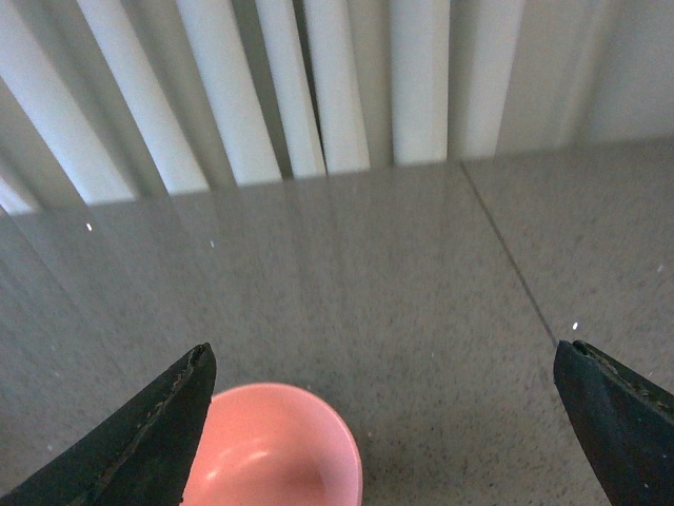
In this image, the depth of the point at (100, 334) is roughly 413 millimetres.
The estimated depth of the point at (635, 377) from the camera is 80 millimetres.
The distance between the lens and the point at (100, 409) is 350 millimetres.
